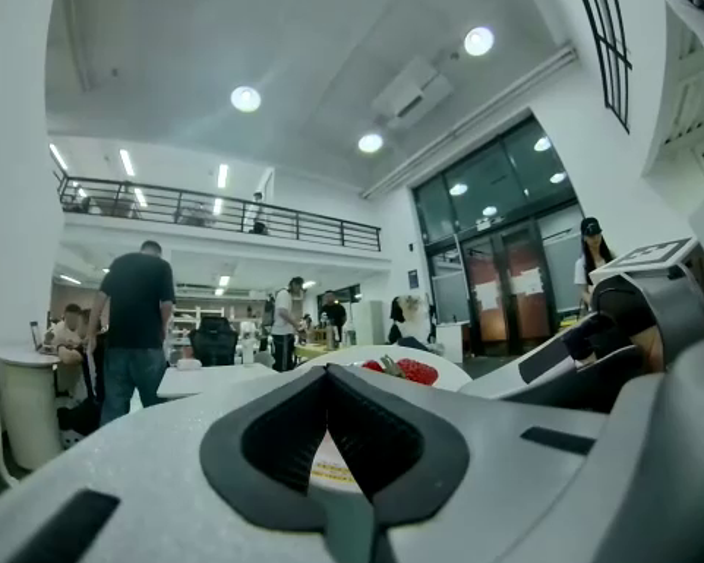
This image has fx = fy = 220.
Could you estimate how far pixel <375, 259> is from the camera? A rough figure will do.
238 inches.

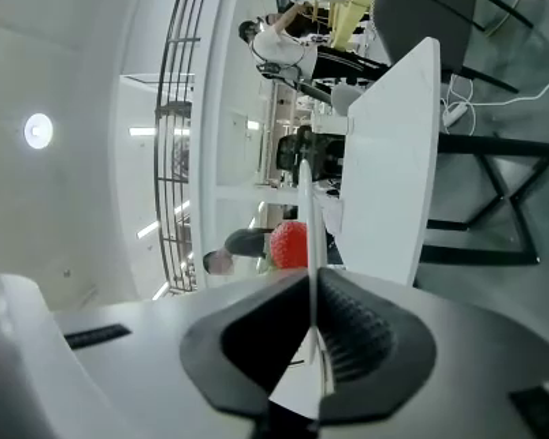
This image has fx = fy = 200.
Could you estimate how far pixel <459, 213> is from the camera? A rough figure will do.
37 inches.

